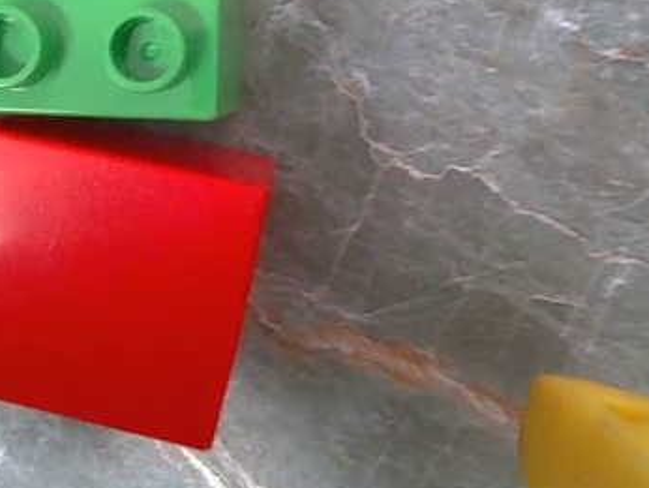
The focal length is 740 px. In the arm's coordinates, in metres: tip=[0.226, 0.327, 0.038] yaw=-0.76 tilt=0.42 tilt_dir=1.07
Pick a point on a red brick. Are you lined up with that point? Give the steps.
Red brick: at (89, 282)
Where the gripper would land: (239, 410)
Offset right in the picture: about -0.016 m
Offset up in the picture: about 0.018 m
Picture right, in the arm's axes = (cos(yaw), sin(yaw)) = (cos(-0.76), sin(-0.76)) = (0.725, -0.689)
Picture up, in the arm's axes = (-sin(yaw), cos(yaw)) = (0.689, 0.725)
Move = offset right * picture right + offset up * picture up = -0.016 * (0.725, -0.689) + 0.018 * (0.689, 0.725) = (0.001, 0.024) m
New position = tip + move = (0.226, 0.327) + (0.001, 0.024) = (0.227, 0.351) m
Distance to move = sqrt(0.001^2 + 0.024^2) = 0.024 m
Lined up (within 0.02 m)? 0.024 >= 0.02, so no
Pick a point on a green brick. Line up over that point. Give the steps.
Green brick: at (100, 6)
Where the gripper would land: (239, 410)
Offset right in the picture: about -0.015 m
Offset up in the picture: about 0.051 m
Picture right, in the arm's axes = (cos(yaw), sin(yaw)) = (cos(-0.76), sin(-0.76)) = (0.725, -0.689)
Picture up, in the arm's axes = (-sin(yaw), cos(yaw)) = (0.689, 0.725)
Move = offset right * picture right + offset up * picture up = -0.015 * (0.725, -0.689) + 0.051 * (0.689, 0.725) = (0.024, 0.047) m
New position = tip + move = (0.226, 0.327) + (0.024, 0.047) = (0.250, 0.374) m
Distance to move = sqrt(0.024^2 + 0.047^2) = 0.053 m
Lined up before moving (within 0.02 m)? 0.053 >= 0.02, so no
